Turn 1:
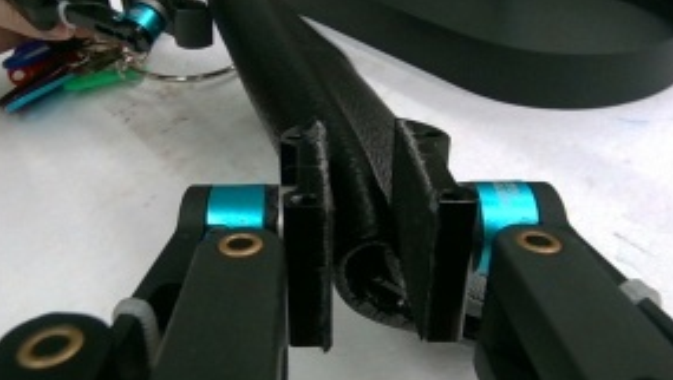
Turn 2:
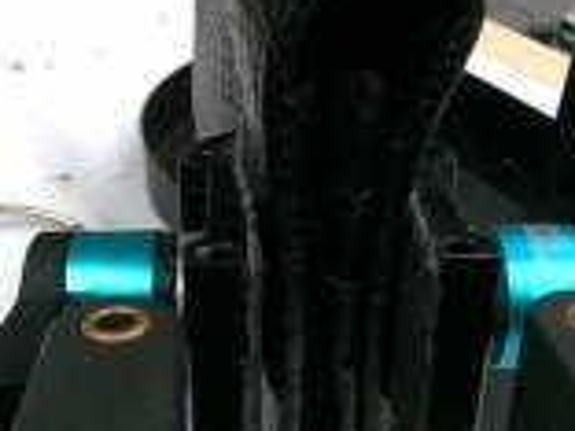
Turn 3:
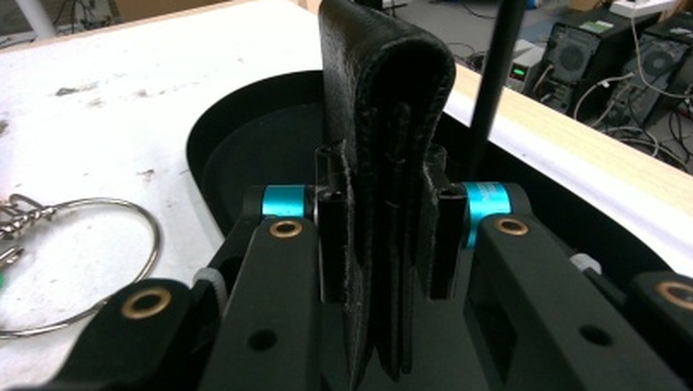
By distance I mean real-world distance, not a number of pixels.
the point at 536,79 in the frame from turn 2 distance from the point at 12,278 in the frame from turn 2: 30.2 cm.
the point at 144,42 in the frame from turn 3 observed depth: 42.1 cm.
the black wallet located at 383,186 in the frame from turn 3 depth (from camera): 8.7 cm.
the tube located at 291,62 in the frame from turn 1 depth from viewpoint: 15.5 cm.
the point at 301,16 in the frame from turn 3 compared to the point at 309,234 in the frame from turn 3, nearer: The point at 309,234 in the frame from turn 3.
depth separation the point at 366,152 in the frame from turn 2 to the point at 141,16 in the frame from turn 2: 41.8 cm.
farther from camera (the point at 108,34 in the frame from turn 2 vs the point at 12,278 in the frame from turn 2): The point at 108,34 in the frame from turn 2.
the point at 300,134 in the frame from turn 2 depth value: 8.0 cm.
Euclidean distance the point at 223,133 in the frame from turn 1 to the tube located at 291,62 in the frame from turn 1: 11.0 cm.
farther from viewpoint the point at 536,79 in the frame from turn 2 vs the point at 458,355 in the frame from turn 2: The point at 536,79 in the frame from turn 2.
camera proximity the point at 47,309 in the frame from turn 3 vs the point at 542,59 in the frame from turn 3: The point at 47,309 in the frame from turn 3.
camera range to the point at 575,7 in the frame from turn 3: 203.3 cm.
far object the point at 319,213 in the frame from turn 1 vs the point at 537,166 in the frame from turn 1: The point at 537,166 in the frame from turn 1.
